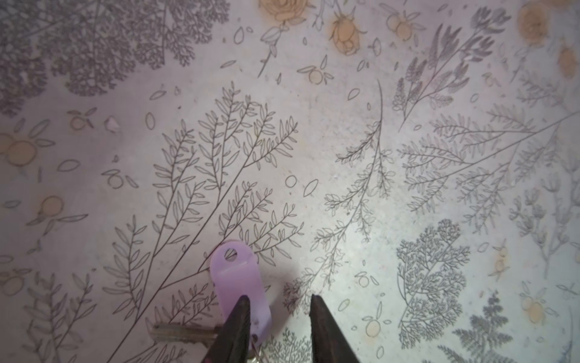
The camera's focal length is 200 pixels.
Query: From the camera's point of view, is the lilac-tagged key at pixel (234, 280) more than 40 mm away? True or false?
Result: true
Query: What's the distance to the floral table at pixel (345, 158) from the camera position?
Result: 114 mm
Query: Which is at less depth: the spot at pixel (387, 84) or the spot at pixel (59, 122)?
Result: the spot at pixel (59, 122)
